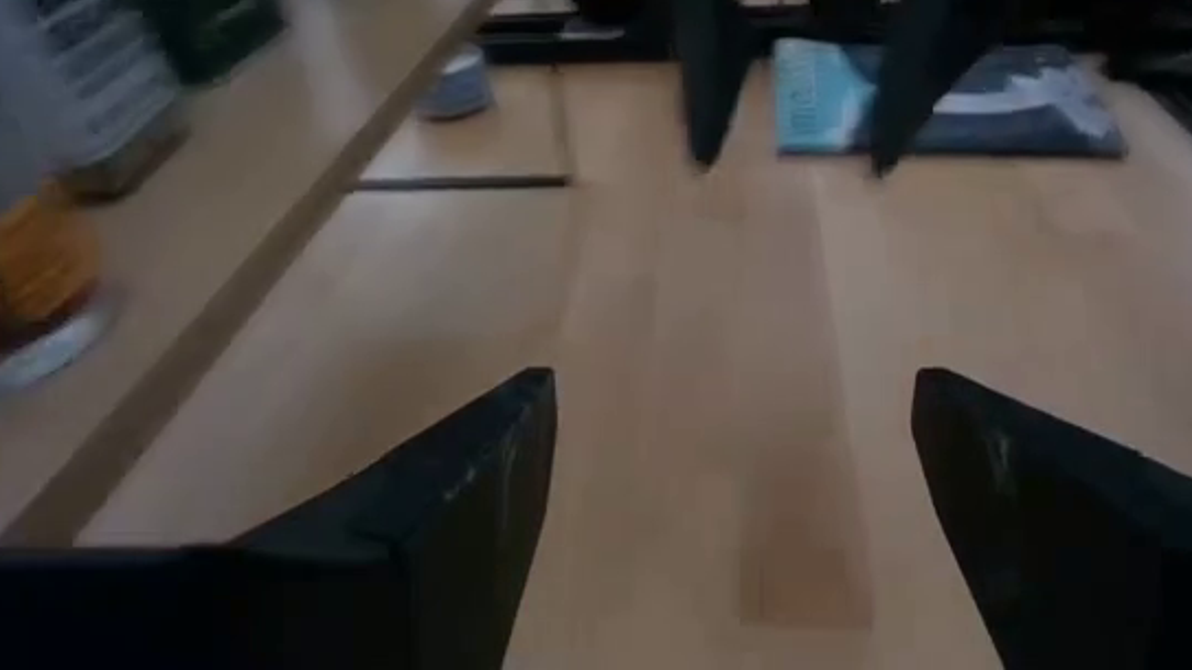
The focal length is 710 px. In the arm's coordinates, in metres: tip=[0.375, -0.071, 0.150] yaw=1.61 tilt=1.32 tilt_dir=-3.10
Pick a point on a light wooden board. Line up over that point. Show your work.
Light wooden board: pixel (297, 119)
Going straight down, the gripper lands: below the picture
Offset right in the picture ≈ -0.120 m
Offset up in the picture ≈ 0.114 m
Picture right, in the arm's axes = (cos(yaw), sin(yaw)) = (cos(1.61), sin(1.61)) = (-0.039, 0.999)
Picture up, in the arm's axes = (-sin(yaw), cos(yaw)) = (-0.999, -0.039)
Move = offset right × picture right + offset up × picture up = -0.120 × (-0.039, 0.999) + 0.114 × (-0.999, -0.039) = (-0.109, -0.124) m
New position = tip + move = (0.375, -0.071) + (-0.109, -0.124) = (0.266, -0.195) m
Length of the move = √((-0.109)² + (-0.124)²) = 0.165 m
Lined up before the move (within 0.02 m)? 0.165 ≥ 0.02, so no
